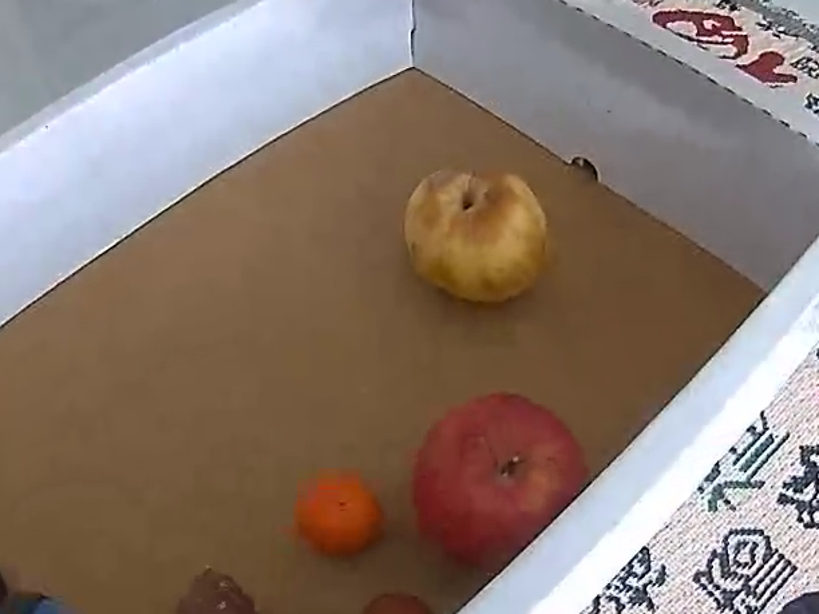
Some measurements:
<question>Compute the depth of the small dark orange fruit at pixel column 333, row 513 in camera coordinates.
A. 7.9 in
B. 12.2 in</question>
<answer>B</answer>
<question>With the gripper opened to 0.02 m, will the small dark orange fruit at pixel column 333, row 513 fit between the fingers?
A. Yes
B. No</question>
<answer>B</answer>
